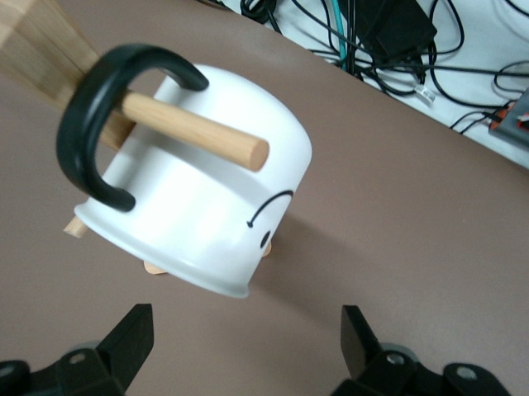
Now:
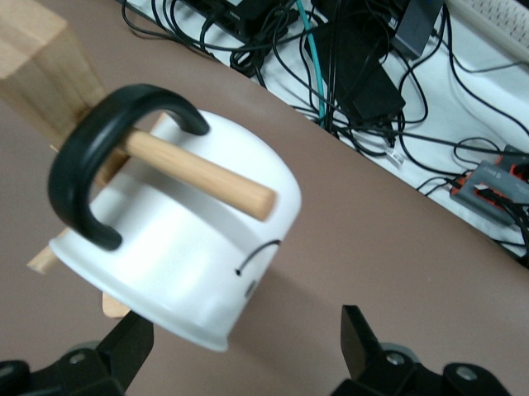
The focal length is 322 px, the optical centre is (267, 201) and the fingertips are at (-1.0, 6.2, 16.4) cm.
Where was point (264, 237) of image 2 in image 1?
[274, 188]
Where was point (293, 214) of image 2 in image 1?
[306, 163]
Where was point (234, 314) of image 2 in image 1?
[252, 264]
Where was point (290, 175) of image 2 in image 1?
[297, 123]
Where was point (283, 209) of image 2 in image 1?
[293, 158]
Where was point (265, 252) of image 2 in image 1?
[277, 203]
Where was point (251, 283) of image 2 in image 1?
[266, 234]
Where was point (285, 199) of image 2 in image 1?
[295, 147]
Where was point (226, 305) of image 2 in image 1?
[243, 256]
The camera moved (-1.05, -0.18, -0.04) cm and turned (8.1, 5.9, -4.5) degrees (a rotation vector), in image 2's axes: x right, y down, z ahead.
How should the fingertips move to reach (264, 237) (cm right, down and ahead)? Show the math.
In image 1: (274, 188)
Lens distortion: small
Corrected for the turn = (274, 188) rotated by (-8.1, -5.9, 4.5) degrees = (240, 233)
Disparity in x = 240 - 264 = -24 px
Pixels from centre = 240 - 267 = -27 px
Depth = (focal length * move right - pixels from centre * move ahead) / disparity = (322 * (-1.05) - (-27) * (-0.04)) / (-24) = (-338.1 - 1.08) / (-24) = -339.18 / (-24) = 14.1 cm
Right of the camera = (x - centre x) * depth / focal length = (264 - 267) * 14.1 / 322 = -0.1 cm
Down from the camera = (y - centre y) * depth / focal length = (237 - 201) * 14.1 / 322 = 1.6 cm
From the fingertips = (right, down, depth) - fingertips = (-0.1, 1.6, 14.1) - (-1.0, 6.2, 16.4) = (0.9, -4.6, -2.3) cm
Would closing now pinch that exact spot? no
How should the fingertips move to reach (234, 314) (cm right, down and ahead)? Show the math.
In image 1: (252, 264)
Lens distortion: small
Corrected for the turn = (252, 264) rotated by (-8.1, -5.9, 4.5) degrees = (210, 311)
Disparity in x = 210 - 234 = -24 px
Pixels from centre = 210 - 267 = -57 px
Depth = (focal length * move right - pixels from centre * move ahead) / disparity = (322 * (-1.05) - (-57) * (-0.04)) / (-24) = (-338.1 - 2.28) / (-24) = -340.38 / (-24) = 14.2 cm
Right of the camera = (x - centre x) * depth / focal length = (234 - 267) * 14.2 / 322 = -1.5 cm
Down from the camera = (y - centre y) * depth / focal length = (314 - 201) * 14.2 / 322 = 5.0 cm
From the fingertips = (right, down, depth) - fingertips = (-1.5, 5.0, 14.2) - (-1.0, 6.2, 16.4) = (-0.5, -1.2, -2.2) cm
Would closing now pinch that exact spot? maybe
